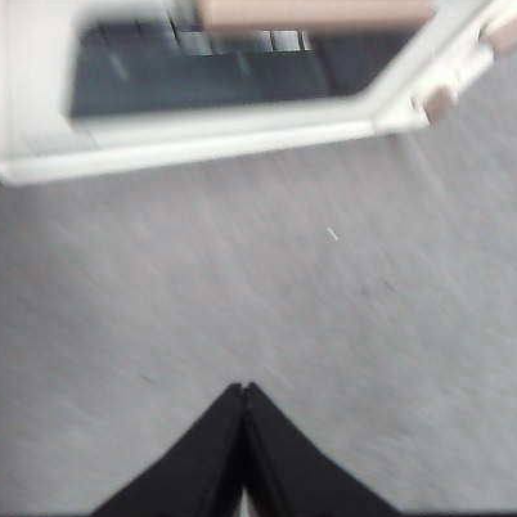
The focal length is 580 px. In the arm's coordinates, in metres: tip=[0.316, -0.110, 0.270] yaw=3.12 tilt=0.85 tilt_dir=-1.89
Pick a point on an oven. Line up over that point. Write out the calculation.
Oven: at (207, 129)
Spot straight below the gripper: (105, 514)
Offset right in the image ~ 0.036 m
Offset up in the image ~ 0.235 m
Image right, in the arm's axes = (cos(yaw), sin(yaw)) = (cos(3.12), sin(3.12)) = (-1.000, 0.022)
Image up, in the arm's axes = (-sin(yaw), cos(yaw)) = (-0.022, -1.000)
Move = offset right * image right + offset up * image up = 0.036 * (-1.000, 0.022) + 0.235 * (-0.022, -1.000) = (-0.041, -0.234) m
Goal = tip + move = (0.316, -0.110) + (-0.041, -0.234) = (0.275, -0.344) m
Distance to move = sqrt((-0.041)**2 + (-0.234)**2) = 0.238 m
Lined up to begin with (within 0.02 m)? 0.238 >= 0.02, so no
